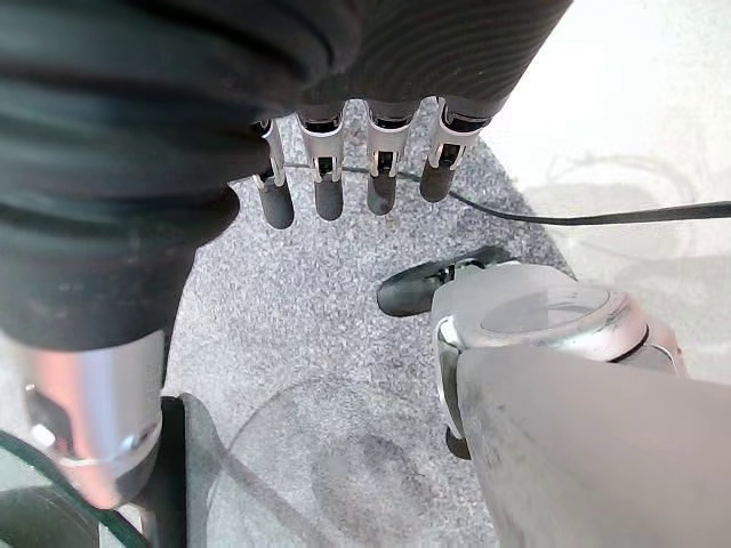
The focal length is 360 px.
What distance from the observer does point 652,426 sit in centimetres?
8.6

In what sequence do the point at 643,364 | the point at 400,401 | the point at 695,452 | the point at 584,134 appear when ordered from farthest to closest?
the point at 400,401 > the point at 584,134 > the point at 643,364 > the point at 695,452

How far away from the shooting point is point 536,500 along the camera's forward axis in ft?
0.291

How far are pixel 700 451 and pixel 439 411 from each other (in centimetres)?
55.0

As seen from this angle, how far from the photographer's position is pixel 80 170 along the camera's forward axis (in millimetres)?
40

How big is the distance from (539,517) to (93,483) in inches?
3.74

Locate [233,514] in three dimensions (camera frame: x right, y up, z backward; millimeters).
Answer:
(-238, -454, -744)

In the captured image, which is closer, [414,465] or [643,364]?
[643,364]

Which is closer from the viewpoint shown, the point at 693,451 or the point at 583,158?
the point at 693,451

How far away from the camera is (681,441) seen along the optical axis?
3.09 inches

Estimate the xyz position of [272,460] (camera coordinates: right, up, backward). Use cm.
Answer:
(-14.8, -32.2, -69.4)

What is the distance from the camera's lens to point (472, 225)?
0.538 meters

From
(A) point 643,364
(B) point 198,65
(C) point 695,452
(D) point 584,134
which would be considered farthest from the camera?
(D) point 584,134

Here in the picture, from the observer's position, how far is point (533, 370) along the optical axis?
139 mm

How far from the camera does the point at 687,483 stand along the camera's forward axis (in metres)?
0.068

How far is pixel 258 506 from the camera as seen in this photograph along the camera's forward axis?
0.722m

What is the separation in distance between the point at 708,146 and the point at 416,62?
62.2 centimetres

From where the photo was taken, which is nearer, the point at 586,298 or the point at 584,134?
the point at 586,298

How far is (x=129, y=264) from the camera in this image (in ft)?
0.157

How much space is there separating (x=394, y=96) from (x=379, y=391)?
22.49 inches

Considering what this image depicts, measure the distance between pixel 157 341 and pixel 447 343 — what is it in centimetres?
17.4

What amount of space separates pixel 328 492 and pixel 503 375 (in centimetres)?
63.4

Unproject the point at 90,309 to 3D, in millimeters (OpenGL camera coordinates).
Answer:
(-35, -2, -49)
